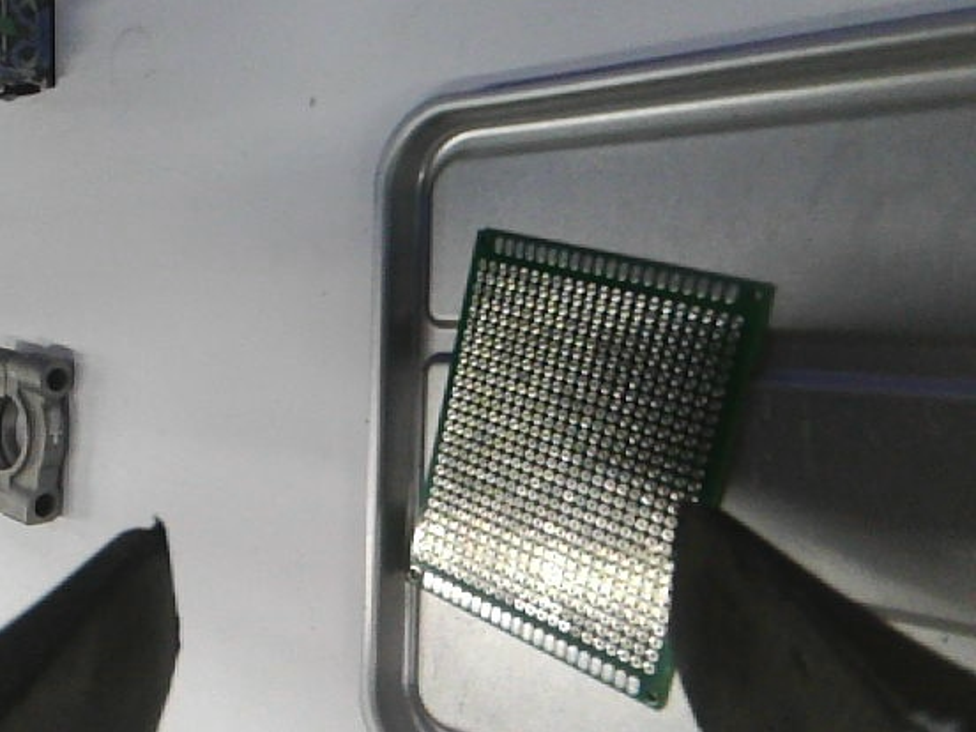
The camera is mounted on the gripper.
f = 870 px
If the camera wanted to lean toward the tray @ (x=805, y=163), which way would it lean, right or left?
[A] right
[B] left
A
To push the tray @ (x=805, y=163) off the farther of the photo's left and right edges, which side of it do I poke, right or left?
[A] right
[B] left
A
